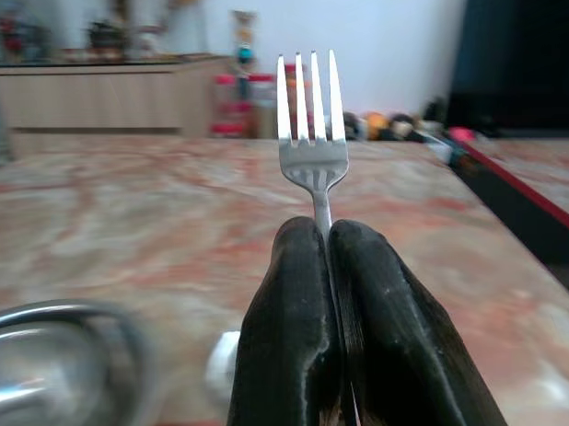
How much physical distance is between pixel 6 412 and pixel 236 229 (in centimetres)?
28.0

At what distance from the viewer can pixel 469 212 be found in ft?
1.647

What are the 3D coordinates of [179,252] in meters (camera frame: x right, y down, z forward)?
(-0.114, 0.043, 0.405)

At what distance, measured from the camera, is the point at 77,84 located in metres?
1.017

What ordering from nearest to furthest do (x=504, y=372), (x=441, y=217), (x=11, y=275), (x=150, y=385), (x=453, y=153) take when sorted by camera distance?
(x=150, y=385) → (x=504, y=372) → (x=11, y=275) → (x=441, y=217) → (x=453, y=153)

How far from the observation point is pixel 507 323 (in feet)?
1.009

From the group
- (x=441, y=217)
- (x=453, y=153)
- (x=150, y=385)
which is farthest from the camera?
(x=453, y=153)

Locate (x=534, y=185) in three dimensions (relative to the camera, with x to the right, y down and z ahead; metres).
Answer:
(0.406, -0.045, 0.600)

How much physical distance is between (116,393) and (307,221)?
0.177 metres

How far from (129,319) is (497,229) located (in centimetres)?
42.4

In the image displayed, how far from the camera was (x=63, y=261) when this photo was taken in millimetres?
391

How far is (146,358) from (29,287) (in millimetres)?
208

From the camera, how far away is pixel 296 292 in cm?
6.4

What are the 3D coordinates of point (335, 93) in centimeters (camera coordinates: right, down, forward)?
(2.0, -4.6, 14.2)

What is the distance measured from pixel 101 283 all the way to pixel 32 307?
112mm

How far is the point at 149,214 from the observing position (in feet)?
1.615

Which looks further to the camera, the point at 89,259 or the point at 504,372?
the point at 89,259

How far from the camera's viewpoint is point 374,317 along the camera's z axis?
62mm

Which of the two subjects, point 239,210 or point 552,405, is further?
point 239,210

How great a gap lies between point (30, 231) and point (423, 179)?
22.48 inches

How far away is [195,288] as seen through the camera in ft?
1.139

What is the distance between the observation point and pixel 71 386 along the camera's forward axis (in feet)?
0.696

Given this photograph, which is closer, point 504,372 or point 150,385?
point 150,385
